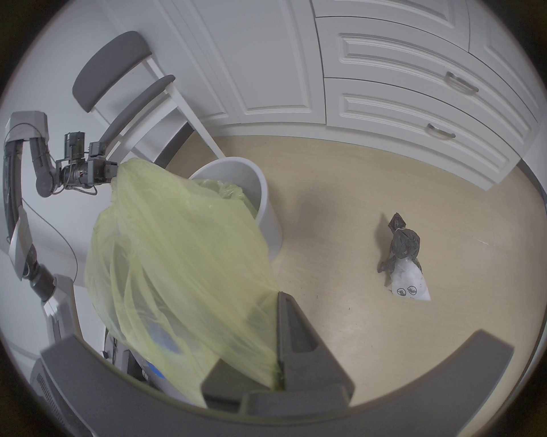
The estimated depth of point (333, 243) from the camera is 40 centimeters.
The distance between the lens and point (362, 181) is 44 centimeters.
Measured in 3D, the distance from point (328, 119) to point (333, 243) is 43 centimeters.
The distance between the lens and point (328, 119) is 45 centimeters.
